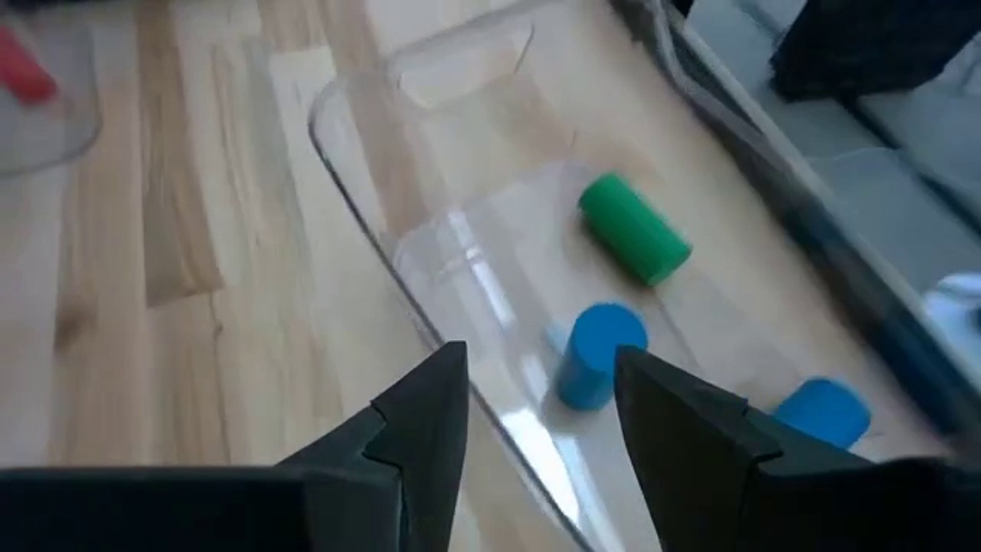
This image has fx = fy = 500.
Question: Compare the depth of the green cylinder near (649, 247) and the blue cylinder near (822, 411); which is closer to the camera?
Answer: the blue cylinder

Question: How about the green cylinder near (649, 247), does it exceed 0.5 inches across? Reply YES or NO.
Answer: YES

